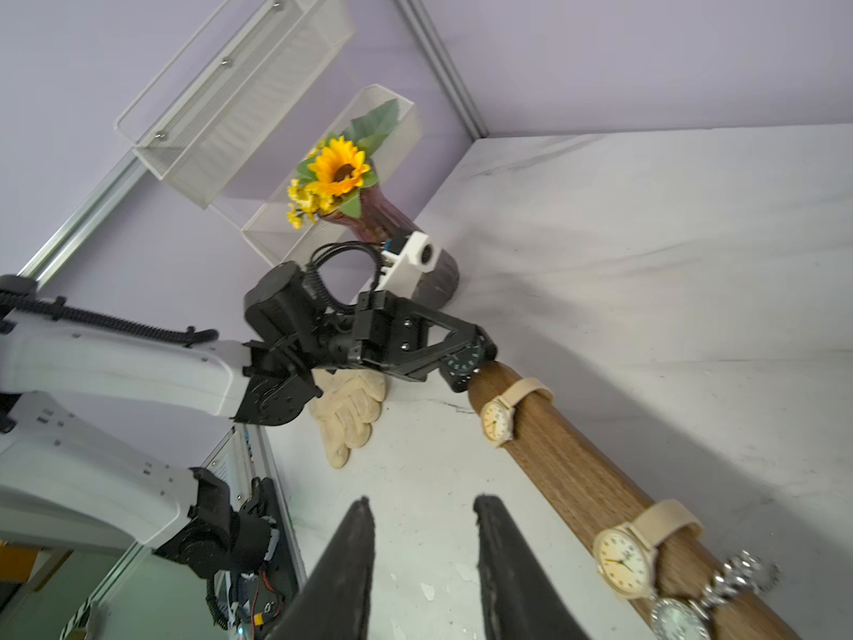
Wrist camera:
If a cursor that belongs on the dark round-dialled watch at (461, 361) sat on the silver watch at (677, 620) instead, which way would it be off, left or right?
(1) left
(2) right
2

Is the claim 'the silver watch at (677, 620) is nearer the camera than the dark round-dialled watch at (461, 361)' false?
(1) yes
(2) no
2

With scissors working down from the picture's top, which of the silver watch at (677, 620) or the dark round-dialled watch at (461, 361) do they reach first?
(1) the dark round-dialled watch
(2) the silver watch
1

Looking through the camera, which side of the dark round-dialled watch at (461, 361) does the silver watch at (677, 620) not sit on, left or right?
(1) left
(2) right
1

For someone looking through this camera's viewfinder, is the stand at (570, 470) on their left or right?
(1) right
(2) left
1

